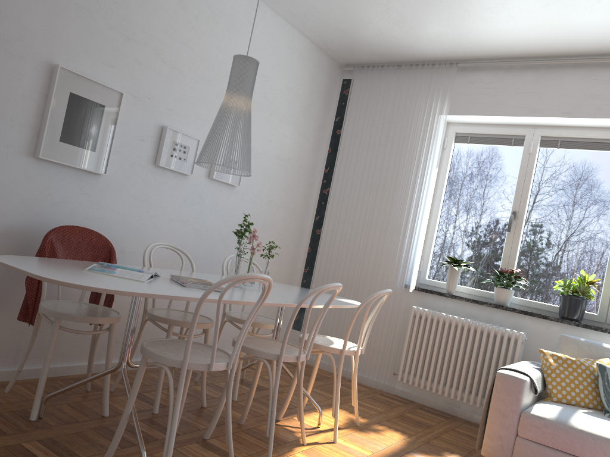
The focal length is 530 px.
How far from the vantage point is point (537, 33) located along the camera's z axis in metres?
3.78

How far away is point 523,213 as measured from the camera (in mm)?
4331

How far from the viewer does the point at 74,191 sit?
10.3 ft

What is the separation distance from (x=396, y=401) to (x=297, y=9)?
10.6ft

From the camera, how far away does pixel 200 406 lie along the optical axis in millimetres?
3180

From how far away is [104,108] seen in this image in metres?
3.15

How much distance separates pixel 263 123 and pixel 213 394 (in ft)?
7.24

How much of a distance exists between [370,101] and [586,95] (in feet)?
5.87

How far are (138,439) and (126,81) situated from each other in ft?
7.11

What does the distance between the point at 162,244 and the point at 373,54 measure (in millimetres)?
2683

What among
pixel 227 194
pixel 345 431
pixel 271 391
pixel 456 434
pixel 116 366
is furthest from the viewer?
pixel 227 194

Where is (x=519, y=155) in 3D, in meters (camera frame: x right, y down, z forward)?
(1.80, -0.70, 4.45)

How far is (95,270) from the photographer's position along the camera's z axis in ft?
7.59

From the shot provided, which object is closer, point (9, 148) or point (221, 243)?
point (9, 148)

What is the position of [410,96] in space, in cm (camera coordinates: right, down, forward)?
(94, -127, 471)

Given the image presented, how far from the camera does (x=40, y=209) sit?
9.77 ft

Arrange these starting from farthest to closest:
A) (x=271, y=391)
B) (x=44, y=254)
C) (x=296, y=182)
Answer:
(x=296, y=182)
(x=44, y=254)
(x=271, y=391)

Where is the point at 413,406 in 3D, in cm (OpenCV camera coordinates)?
(86, 135, 421)

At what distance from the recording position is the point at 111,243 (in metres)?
3.39

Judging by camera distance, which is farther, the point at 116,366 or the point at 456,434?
the point at 456,434

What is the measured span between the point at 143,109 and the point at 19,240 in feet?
3.68

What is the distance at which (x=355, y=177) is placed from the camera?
16.1 feet

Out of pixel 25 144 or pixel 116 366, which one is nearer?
pixel 116 366
